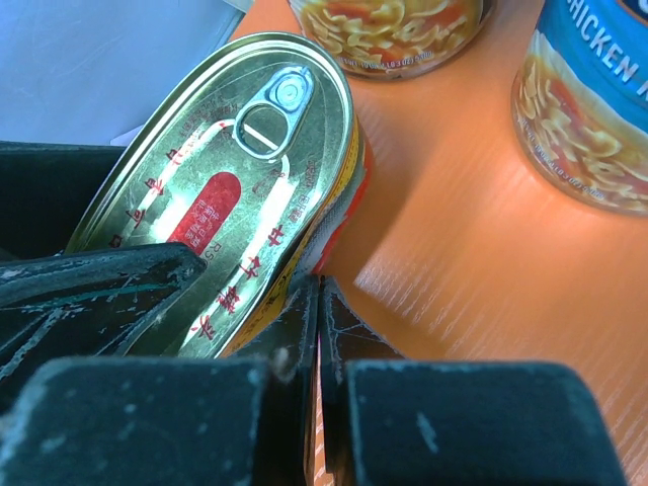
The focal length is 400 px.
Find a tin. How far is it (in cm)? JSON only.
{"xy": [237, 171], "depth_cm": 12.5}
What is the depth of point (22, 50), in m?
0.456
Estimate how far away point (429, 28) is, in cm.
13.3
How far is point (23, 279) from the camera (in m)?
0.086
